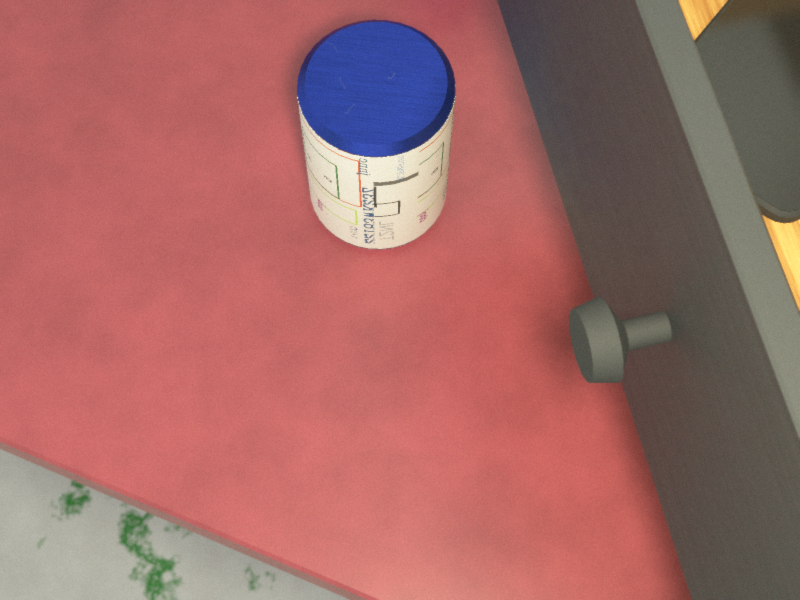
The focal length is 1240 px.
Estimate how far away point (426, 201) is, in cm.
62.5
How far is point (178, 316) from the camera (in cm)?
64.6
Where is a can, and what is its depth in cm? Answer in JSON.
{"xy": [377, 131], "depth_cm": 56.2}
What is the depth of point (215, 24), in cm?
71.4
